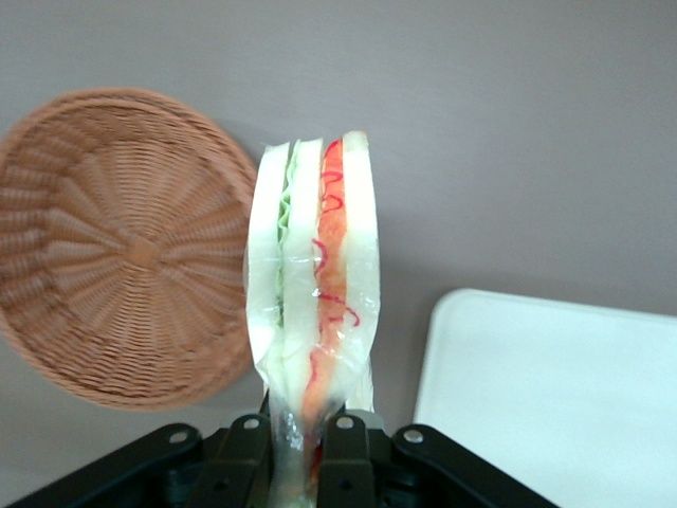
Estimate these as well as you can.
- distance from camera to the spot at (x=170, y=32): 385 mm.
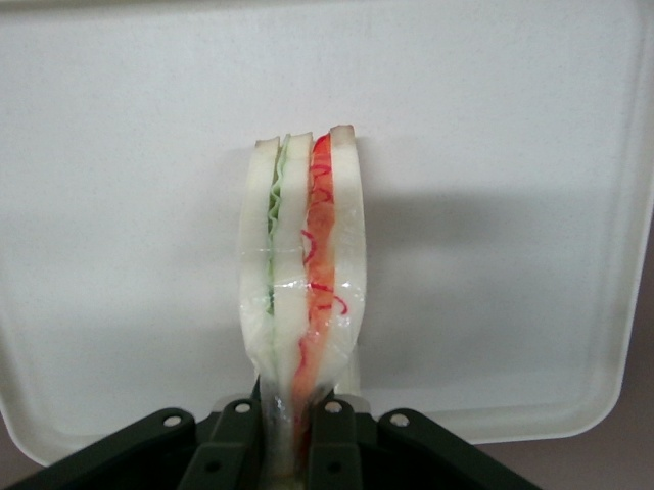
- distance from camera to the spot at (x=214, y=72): 199 mm.
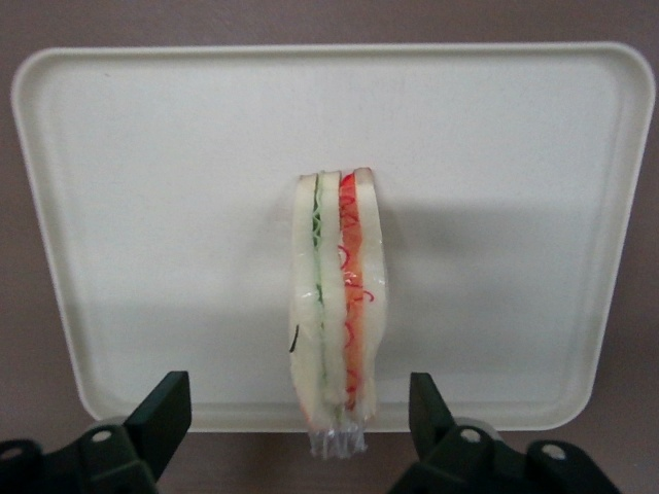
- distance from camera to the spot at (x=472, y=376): 295 mm.
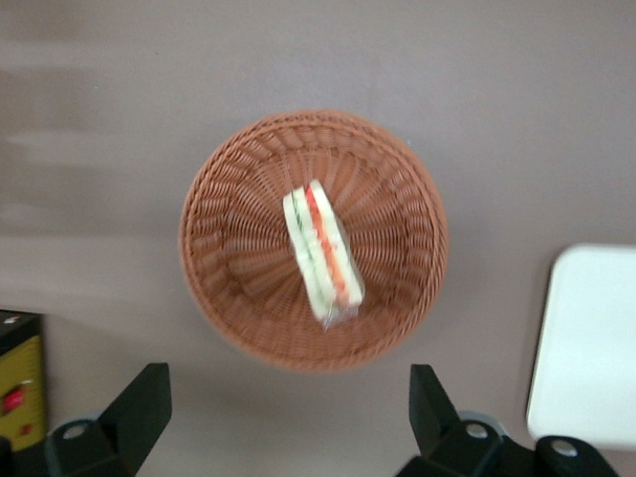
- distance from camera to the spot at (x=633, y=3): 431 mm.
